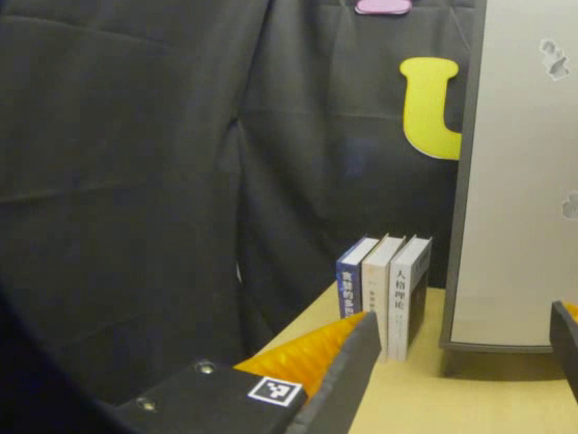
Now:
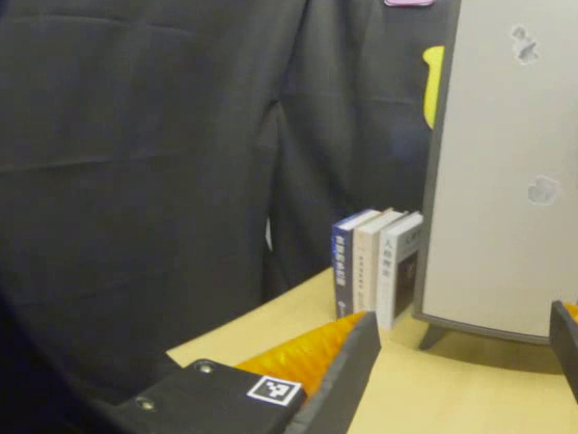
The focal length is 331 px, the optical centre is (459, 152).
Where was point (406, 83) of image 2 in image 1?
[383, 97]
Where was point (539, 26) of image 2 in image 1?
[567, 40]
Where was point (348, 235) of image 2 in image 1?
[355, 269]
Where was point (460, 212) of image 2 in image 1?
[489, 231]
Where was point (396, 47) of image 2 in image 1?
[370, 58]
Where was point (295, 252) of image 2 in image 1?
[269, 284]
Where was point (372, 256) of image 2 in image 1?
[383, 290]
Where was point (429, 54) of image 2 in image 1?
[406, 66]
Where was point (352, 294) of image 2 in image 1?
hidden
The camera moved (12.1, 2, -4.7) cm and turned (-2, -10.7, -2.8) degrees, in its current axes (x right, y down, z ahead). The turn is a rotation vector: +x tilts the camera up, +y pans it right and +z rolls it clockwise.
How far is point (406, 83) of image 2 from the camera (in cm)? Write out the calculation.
In image 1: (383, 97)
Lens distortion: too large to triangulate
Estimated depth ~ 92.5 cm
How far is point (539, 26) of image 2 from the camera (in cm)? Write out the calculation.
In image 1: (567, 40)
Lens distortion: too large to triangulate
Estimated depth ~ 41.6 cm
